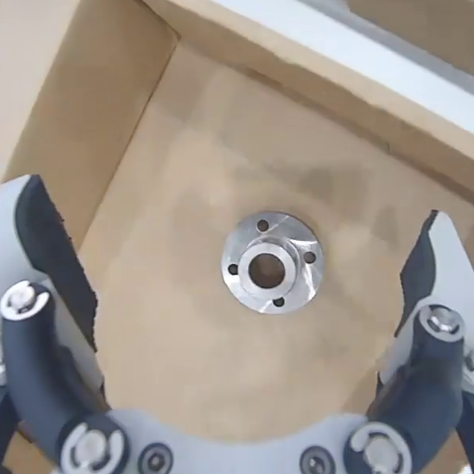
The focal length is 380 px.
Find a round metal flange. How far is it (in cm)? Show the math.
Position in the image: (270, 264)
Opposite edges: (262, 313), (282, 213)
Apparent size = sqrt((282 - 262)^2 + (313 - 213)^2) = 102 px
Physical size ≈ 5.6 cm
Depth = focal length * physical size / apparent size = 380 * 5.6 / 102 = 20.9 cm
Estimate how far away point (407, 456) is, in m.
0.057
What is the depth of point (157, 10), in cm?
17.6
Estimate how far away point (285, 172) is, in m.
0.205
